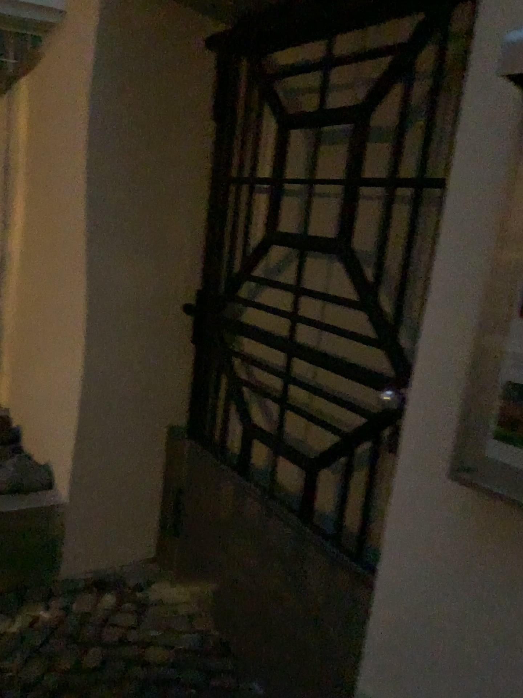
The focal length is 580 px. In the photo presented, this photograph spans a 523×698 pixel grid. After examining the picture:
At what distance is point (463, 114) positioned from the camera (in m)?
0.84

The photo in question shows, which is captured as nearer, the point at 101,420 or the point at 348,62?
the point at 348,62

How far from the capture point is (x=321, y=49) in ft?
5.72

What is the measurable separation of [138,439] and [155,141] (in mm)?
1098

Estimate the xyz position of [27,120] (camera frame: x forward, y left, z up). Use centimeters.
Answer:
(321, 129, 123)

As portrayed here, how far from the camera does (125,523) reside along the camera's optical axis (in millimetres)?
2279

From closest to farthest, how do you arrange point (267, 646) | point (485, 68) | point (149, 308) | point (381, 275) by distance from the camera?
point (485, 68) < point (381, 275) < point (267, 646) < point (149, 308)

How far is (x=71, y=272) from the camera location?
236 centimetres

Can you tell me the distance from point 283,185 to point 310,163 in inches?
7.0

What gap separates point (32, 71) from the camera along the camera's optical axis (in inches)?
126

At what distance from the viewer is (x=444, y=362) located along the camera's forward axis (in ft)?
2.81

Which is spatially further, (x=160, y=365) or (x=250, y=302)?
(x=160, y=365)

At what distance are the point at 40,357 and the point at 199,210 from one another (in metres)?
1.15

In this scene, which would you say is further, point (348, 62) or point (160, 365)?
point (160, 365)

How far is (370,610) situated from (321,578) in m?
0.66

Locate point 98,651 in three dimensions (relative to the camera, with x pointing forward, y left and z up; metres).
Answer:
(1.85, 0.52, -0.99)

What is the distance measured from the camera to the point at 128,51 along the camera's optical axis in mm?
1893

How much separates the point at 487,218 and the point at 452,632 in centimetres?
61

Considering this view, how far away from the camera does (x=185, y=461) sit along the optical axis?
2195 millimetres

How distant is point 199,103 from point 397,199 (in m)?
0.90

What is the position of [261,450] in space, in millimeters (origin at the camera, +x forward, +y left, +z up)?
(2059, -4, -386)

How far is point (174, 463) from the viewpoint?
2277 mm

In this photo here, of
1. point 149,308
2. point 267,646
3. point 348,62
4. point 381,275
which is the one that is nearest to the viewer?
point 381,275
